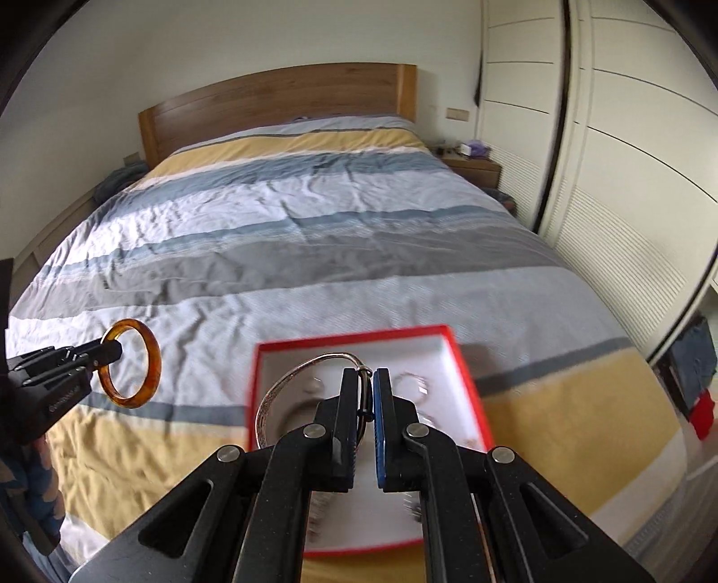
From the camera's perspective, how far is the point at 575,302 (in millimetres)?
365

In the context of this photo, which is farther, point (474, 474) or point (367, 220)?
point (367, 220)

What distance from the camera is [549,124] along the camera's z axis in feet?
3.00

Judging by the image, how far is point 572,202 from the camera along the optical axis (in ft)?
3.12

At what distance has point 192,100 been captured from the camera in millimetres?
1121

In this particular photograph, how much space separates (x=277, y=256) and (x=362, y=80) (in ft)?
4.95

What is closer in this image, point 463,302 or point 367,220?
point 463,302

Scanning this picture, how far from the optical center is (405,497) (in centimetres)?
19.6

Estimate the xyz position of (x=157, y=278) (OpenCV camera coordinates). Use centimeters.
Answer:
(-39.4, -5.1, 41.6)

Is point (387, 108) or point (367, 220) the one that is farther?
point (387, 108)

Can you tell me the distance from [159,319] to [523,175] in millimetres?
1686

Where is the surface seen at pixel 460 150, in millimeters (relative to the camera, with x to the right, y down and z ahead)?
(633, -1034, 1559)

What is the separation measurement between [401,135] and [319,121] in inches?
17.85

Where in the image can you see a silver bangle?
[287, 386]

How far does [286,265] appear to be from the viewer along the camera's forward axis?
0.43m

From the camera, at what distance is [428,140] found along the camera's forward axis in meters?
1.63

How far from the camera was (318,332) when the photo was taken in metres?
0.33

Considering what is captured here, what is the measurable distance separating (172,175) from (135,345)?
117.7 centimetres
